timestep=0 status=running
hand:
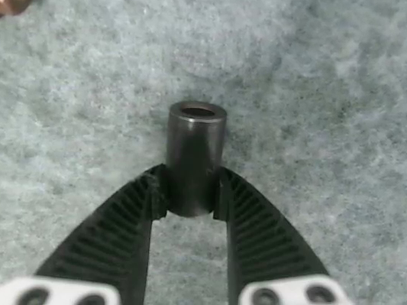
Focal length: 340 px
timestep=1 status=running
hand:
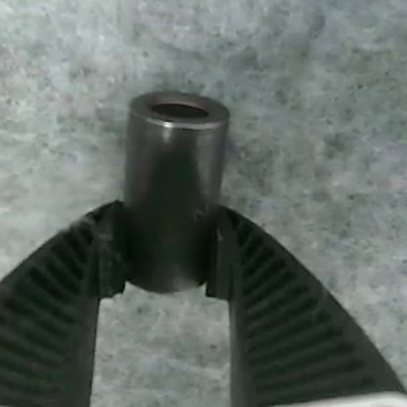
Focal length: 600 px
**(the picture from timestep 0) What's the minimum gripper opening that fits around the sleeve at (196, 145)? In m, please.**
roughly 0.018 m

